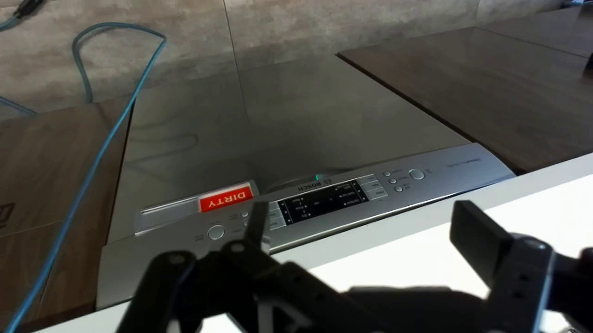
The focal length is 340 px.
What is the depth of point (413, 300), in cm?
9.2
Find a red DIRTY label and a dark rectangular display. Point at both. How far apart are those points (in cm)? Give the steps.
Red DIRTY label: pixel (239, 194), depth ≈ 50.9 cm
Dark rectangular display: pixel (326, 200), depth ≈ 47.4 cm
Offset across the image ≈ 12.7 cm
Depth offset = 50.9 − 47.4 = 3.5 cm
Distance = √(offset across the image² + depth offset²) = √(12.7² + 3.5²) = 13.2 cm
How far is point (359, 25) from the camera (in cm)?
111.9
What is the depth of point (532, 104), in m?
0.640
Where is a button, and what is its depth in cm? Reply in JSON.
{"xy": [217, 230], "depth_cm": 44.6}
